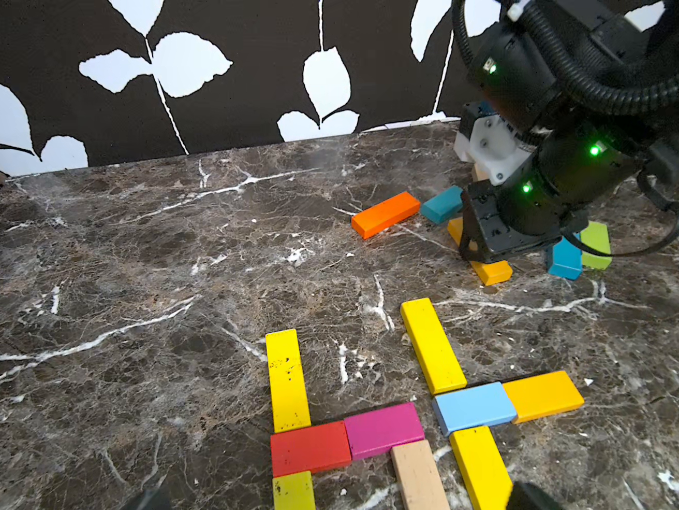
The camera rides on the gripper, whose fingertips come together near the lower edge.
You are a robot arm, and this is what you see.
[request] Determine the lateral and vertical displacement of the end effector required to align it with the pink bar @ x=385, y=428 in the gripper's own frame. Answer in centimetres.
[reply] Right by 4.1 centimeters and down by 12.1 centimeters
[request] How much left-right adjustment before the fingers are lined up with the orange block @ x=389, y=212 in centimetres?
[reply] Right by 6.9 centimeters
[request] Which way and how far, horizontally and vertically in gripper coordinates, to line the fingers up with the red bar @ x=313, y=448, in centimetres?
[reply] Left by 1.6 centimeters and down by 12.7 centimeters
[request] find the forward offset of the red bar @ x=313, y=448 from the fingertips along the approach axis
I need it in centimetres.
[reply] 13.0 centimeters
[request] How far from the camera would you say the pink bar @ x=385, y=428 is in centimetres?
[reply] 27.7 centimeters
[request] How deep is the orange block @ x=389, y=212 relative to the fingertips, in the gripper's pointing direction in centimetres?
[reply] 37.2 centimeters
